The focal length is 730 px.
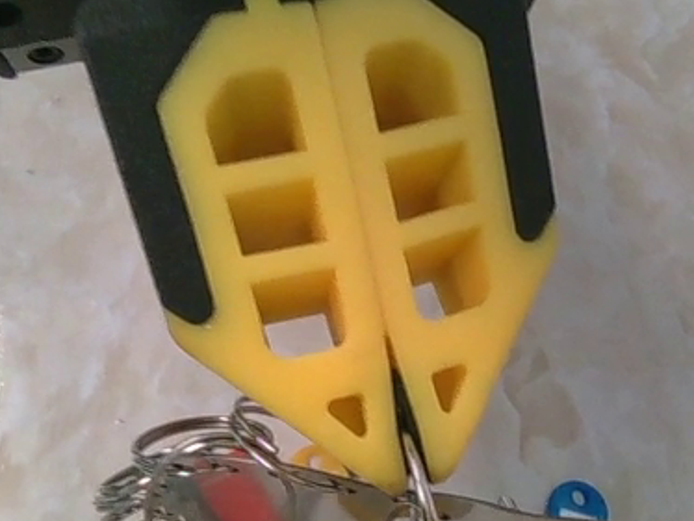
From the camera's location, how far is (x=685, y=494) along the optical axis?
0.263 metres

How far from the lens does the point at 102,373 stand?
0.868ft

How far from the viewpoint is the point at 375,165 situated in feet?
0.298

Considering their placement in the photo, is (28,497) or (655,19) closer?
(28,497)

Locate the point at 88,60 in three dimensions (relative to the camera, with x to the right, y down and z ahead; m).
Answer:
(-0.029, -0.022, 0.086)

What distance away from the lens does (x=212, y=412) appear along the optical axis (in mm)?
262

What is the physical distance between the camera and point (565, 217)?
0.316 metres

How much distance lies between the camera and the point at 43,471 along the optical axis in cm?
24.7

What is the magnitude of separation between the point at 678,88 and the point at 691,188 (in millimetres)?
61

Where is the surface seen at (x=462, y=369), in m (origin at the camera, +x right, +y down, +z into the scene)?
(0.016, 0.015, 0.096)

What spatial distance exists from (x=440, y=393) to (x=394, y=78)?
0.042 m

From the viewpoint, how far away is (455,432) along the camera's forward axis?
96 mm

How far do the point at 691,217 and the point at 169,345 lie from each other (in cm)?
23.3

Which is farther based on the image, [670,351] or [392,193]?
[670,351]

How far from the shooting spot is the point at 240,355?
9.0 cm

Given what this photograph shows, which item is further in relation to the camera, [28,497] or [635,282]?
[635,282]

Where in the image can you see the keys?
[240, 505]
